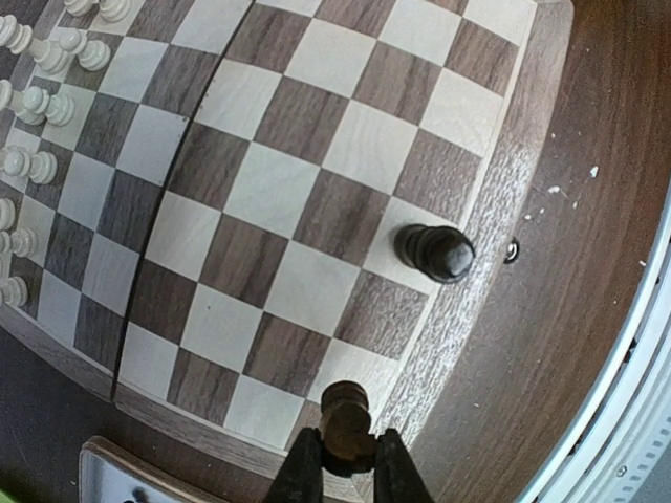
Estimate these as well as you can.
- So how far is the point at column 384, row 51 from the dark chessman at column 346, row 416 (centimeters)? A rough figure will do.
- 14 centimetres.
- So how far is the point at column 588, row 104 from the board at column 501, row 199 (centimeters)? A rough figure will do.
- 10 centimetres.
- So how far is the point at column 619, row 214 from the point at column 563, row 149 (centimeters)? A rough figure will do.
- 5 centimetres.
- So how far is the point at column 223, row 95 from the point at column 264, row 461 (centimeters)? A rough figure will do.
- 16 centimetres.
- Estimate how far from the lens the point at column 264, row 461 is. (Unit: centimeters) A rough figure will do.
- 15 centimetres.
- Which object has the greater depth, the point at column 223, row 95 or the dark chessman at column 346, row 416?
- The point at column 223, row 95.
